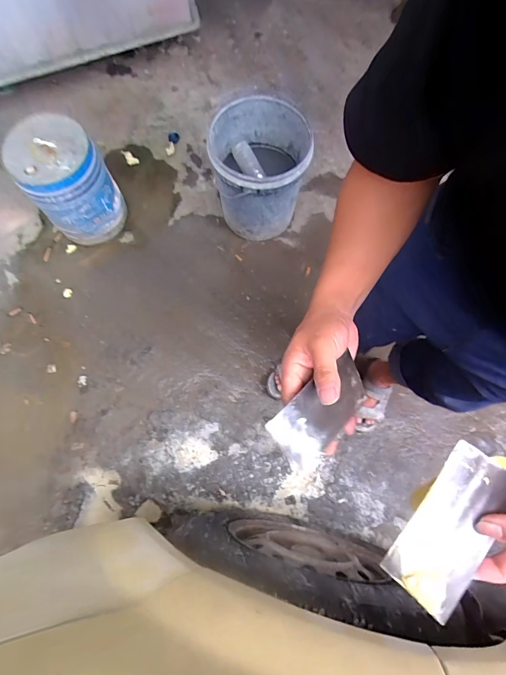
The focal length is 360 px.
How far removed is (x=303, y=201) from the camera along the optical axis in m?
1.430

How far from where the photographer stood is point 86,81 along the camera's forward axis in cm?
155.7

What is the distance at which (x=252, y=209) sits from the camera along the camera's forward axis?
1242 mm

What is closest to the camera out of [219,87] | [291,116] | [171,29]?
[291,116]

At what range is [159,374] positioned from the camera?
124.5 centimetres

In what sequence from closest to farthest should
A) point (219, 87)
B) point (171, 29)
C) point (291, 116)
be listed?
point (291, 116) < point (171, 29) < point (219, 87)

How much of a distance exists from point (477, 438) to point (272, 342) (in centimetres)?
75.5

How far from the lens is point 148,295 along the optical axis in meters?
1.323

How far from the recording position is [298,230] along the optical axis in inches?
56.52

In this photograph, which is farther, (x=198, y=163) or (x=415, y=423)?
(x=198, y=163)

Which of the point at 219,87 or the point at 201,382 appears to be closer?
the point at 201,382

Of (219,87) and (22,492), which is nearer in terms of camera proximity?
(22,492)

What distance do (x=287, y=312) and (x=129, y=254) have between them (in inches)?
25.58

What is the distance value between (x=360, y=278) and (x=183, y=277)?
1.027 meters

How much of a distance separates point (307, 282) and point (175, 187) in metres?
0.689

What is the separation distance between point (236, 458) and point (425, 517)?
36.34 inches

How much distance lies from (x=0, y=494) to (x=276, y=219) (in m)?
1.313

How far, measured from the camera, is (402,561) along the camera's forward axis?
0.985ft

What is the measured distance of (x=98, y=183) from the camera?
117.9cm

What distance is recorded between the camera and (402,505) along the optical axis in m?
1.122

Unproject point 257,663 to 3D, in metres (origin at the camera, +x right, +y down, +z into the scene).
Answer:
(0.004, 0.322, 0.353)

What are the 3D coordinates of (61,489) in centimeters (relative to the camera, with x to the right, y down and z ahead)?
(-62.4, 49.5, 116.5)

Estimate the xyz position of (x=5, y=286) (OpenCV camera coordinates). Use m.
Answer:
(-0.953, -0.197, 1.379)
